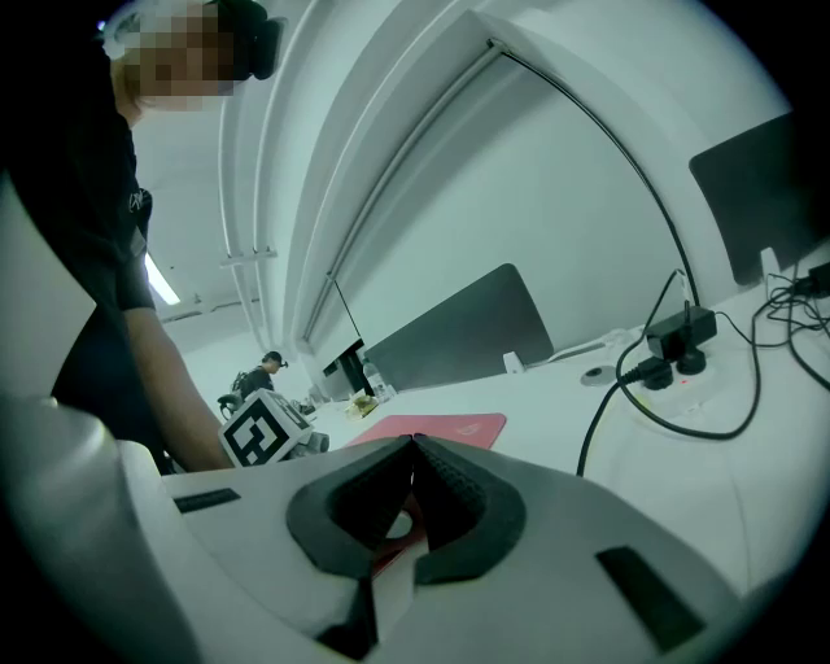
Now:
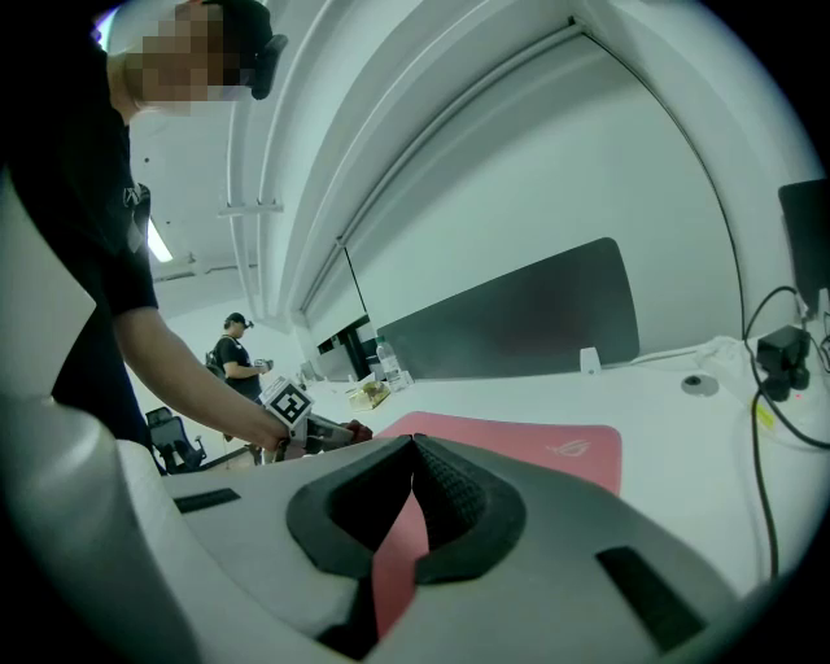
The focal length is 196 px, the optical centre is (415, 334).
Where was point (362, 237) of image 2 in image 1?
[348, 271]
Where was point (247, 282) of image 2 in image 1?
[251, 315]
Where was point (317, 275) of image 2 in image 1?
[314, 305]
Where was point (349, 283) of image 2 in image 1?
[342, 312]
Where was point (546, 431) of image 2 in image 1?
[466, 419]
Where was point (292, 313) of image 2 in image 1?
[296, 341]
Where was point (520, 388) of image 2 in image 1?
[466, 389]
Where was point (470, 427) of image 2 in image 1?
[421, 421]
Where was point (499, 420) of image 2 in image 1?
[442, 415]
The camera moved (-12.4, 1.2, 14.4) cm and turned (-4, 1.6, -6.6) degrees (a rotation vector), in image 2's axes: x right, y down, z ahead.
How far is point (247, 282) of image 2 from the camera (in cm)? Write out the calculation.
Same point in image 1: (251, 315)
Lens distortion: too large to triangulate
Depth: about 162.7 cm
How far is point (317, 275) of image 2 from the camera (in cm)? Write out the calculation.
Same point in image 1: (314, 305)
Lens distortion: too large to triangulate
Depth: about 179.3 cm
